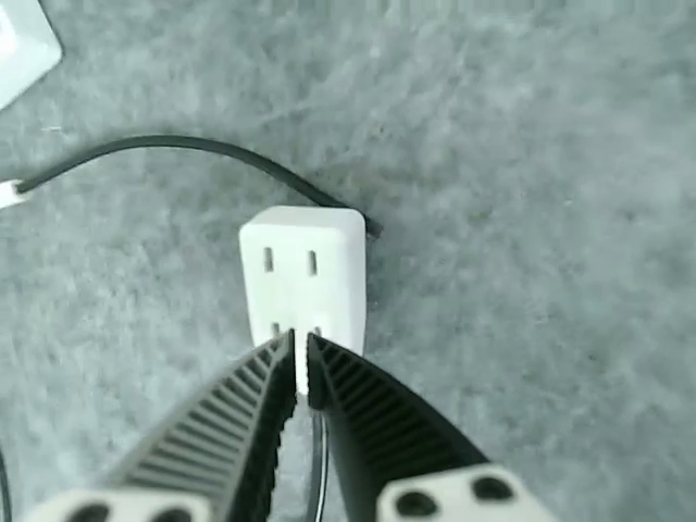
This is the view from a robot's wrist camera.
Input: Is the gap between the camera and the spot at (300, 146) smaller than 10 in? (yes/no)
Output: Yes
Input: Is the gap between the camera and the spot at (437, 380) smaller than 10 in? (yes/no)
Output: Yes
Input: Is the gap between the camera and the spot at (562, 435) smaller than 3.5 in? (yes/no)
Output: No
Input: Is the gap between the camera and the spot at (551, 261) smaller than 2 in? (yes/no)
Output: No
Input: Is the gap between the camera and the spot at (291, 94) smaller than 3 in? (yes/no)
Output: No
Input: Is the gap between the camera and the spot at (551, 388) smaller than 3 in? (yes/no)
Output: No
